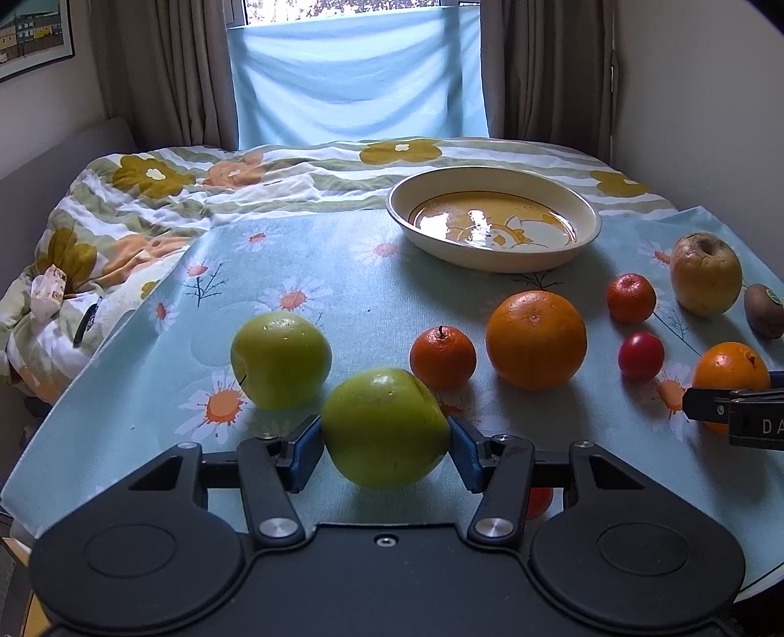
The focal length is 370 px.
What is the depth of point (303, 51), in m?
1.192
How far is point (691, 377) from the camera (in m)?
0.189
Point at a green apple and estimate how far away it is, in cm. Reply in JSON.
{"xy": [385, 429], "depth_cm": 12.8}
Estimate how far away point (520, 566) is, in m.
0.051
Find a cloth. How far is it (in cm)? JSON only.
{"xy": [194, 109], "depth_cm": 119.7}
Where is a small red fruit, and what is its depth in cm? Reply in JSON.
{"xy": [641, 355], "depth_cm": 18.3}
